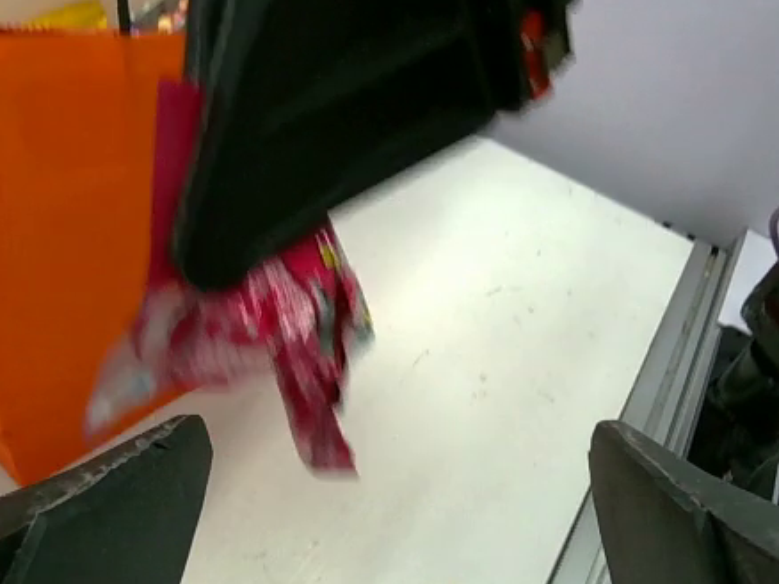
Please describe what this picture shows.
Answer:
The picture shows a blurred black gripper-like part in front of a crumpled dark pink item with a multicoloured pattern, above a white surface with an orange object on the left and dark gripper jaws at the lower corners.
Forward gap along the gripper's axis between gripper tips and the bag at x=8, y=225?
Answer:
134 millimeters
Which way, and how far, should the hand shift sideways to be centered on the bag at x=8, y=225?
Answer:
left 161 millimeters
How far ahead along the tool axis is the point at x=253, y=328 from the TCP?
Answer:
19 millimeters
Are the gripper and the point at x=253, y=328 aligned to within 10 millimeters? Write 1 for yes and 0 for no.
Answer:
0
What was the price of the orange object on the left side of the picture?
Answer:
The price of the orange object cannot be determined from the photo.
